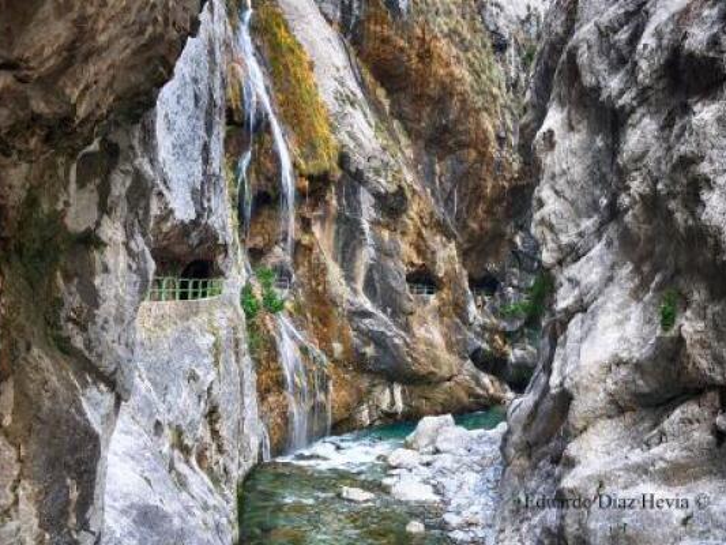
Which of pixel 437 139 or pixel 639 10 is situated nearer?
pixel 639 10

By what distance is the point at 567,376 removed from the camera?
12.3 metres

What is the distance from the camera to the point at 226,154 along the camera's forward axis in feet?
72.8

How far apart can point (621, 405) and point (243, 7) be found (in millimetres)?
20992

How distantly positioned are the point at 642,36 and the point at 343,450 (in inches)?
566

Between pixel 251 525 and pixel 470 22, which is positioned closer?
pixel 251 525

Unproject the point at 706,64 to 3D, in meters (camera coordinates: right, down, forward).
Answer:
(5.68, -3.44, 11.42)

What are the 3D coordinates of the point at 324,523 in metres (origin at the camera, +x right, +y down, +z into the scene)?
(-0.80, 5.24, 14.09)

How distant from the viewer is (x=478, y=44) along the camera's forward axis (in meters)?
39.3

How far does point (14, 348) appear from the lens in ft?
19.1

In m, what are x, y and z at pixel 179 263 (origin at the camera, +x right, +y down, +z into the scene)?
(-4.83, -0.23, 17.58)

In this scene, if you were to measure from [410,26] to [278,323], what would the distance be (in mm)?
18107

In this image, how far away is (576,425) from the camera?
11.7 m

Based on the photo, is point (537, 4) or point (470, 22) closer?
point (470, 22)

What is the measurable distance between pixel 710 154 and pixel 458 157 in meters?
26.5

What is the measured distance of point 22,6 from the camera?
422cm

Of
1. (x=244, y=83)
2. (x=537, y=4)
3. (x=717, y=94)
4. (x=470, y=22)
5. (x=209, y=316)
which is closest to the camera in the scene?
(x=717, y=94)

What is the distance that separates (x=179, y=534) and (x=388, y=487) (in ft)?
28.1

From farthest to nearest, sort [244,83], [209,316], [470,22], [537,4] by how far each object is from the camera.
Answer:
[537,4] > [470,22] > [244,83] > [209,316]

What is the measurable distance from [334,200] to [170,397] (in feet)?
52.2

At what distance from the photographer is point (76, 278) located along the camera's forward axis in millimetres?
6525

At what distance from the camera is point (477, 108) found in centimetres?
3650

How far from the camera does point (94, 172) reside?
669 cm
